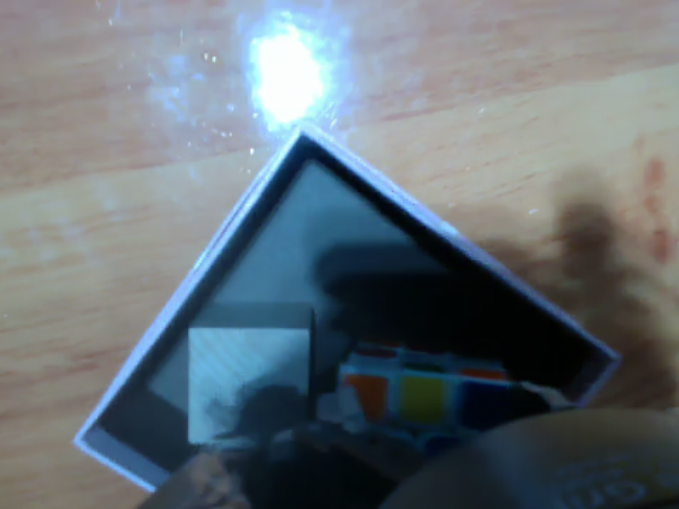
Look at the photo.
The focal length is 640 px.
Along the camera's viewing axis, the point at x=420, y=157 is 12 inches out.
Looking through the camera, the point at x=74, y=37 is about 11 inches away.
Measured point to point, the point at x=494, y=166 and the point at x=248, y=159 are 5 inches apart.
